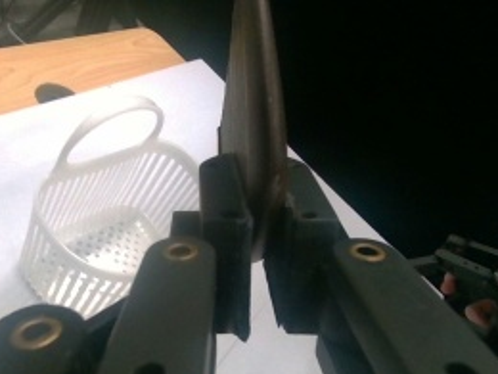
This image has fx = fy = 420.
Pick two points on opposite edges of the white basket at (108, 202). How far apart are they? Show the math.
Physical size ≈ 14.4 cm
Edge pixels: (34, 290), (160, 140)
Size in pixels = √((160 − 34)² + (290 − 140)²) = 196 px
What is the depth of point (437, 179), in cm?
96.3
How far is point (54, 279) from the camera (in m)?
0.272
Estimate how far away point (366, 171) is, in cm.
100.1
